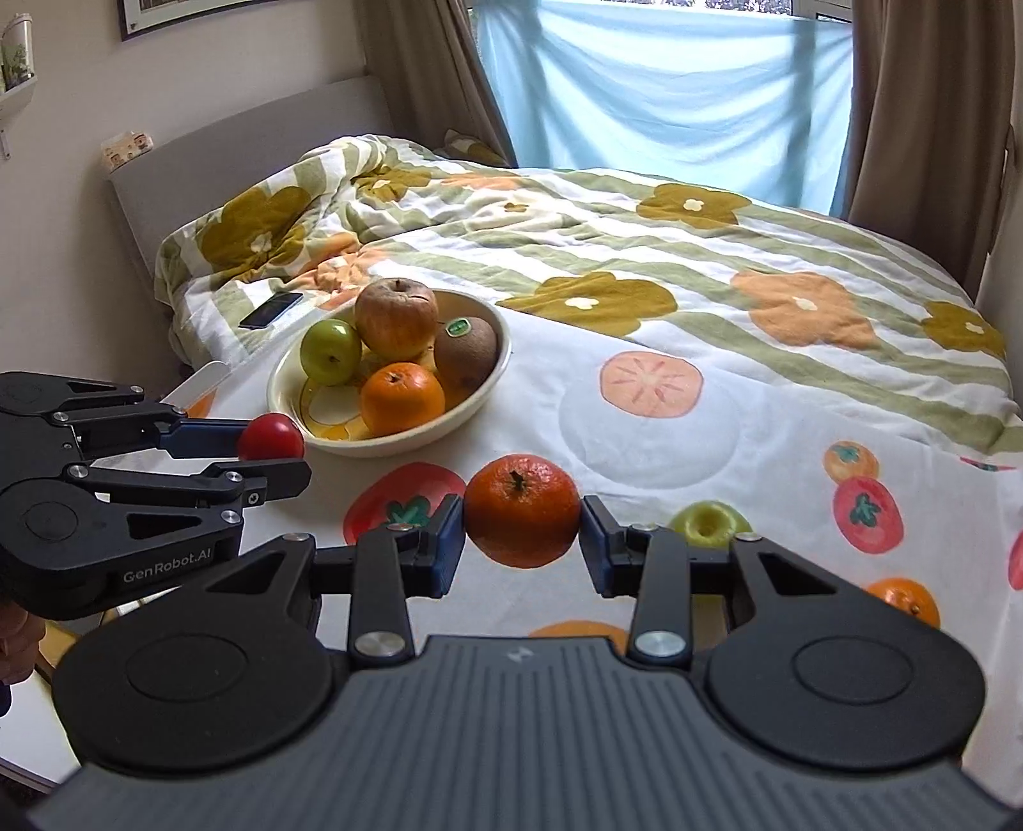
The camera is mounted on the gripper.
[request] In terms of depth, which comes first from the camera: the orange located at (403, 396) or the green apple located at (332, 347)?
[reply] The orange.
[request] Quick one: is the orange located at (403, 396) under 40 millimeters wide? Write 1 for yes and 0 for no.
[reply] 0
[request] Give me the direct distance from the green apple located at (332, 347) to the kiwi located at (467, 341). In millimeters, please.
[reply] 109 millimeters.
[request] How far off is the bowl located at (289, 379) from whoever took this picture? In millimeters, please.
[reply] 372 millimeters.
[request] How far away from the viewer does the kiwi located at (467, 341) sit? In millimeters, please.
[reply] 352 millimeters.
